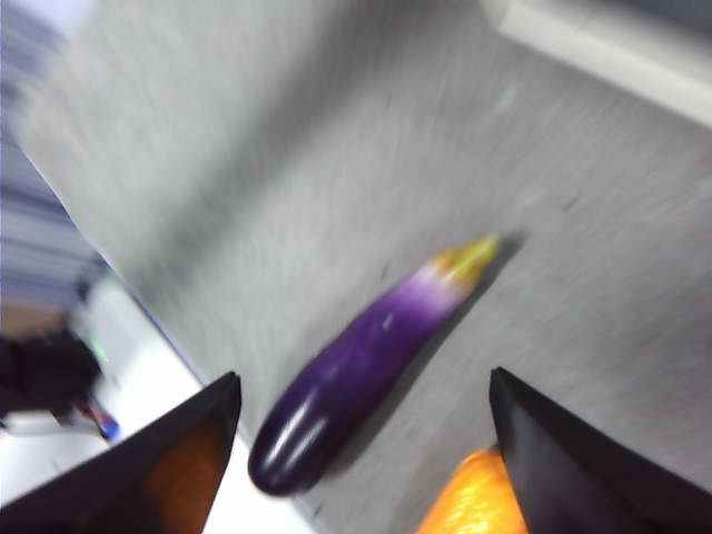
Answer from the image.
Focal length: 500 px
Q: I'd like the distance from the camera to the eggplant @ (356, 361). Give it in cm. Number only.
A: 29.3
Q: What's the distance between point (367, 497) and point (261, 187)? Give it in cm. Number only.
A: 23.1
